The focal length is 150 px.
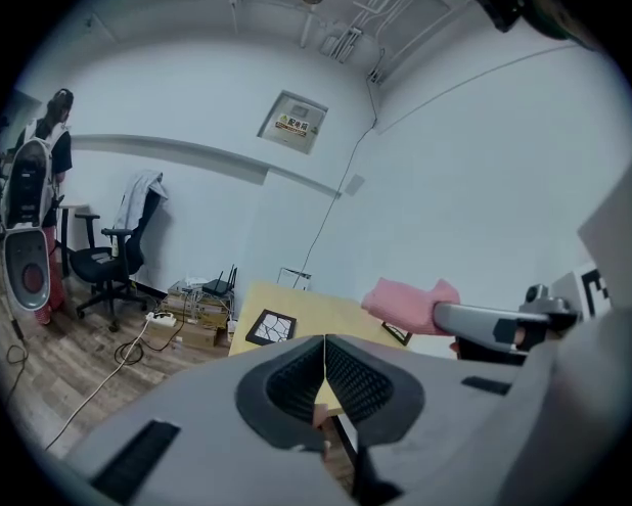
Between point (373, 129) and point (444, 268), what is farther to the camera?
point (373, 129)

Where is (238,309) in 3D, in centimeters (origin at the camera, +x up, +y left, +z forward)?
(-49.7, 69.0, 125.1)

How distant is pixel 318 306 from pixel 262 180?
1.142 meters

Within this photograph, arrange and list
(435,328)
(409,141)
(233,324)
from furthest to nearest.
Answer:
1. (233,324)
2. (409,141)
3. (435,328)

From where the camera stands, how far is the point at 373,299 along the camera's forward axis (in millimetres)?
156

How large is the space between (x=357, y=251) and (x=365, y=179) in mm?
607

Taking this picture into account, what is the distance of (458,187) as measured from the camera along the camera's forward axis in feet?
1.533

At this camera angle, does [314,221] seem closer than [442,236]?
No

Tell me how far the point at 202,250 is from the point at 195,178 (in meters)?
0.633

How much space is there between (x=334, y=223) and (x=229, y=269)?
101.1 cm

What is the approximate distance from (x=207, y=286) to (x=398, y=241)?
4.276 feet

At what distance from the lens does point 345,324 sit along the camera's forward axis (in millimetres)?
556

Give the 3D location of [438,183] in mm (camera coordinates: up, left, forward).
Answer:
(325, -558, 561)

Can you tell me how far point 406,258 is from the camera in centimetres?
64.8

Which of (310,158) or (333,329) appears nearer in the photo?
(333,329)

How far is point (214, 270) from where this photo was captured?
1223mm

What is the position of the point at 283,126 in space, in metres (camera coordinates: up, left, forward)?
(1.074, 0.280, 1.089)

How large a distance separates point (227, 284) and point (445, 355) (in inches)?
54.23

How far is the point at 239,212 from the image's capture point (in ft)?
3.998

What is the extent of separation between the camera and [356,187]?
4.009 feet

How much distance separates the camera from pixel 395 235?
744mm

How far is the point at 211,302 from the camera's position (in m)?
1.051

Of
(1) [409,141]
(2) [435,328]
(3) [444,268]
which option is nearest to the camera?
(2) [435,328]
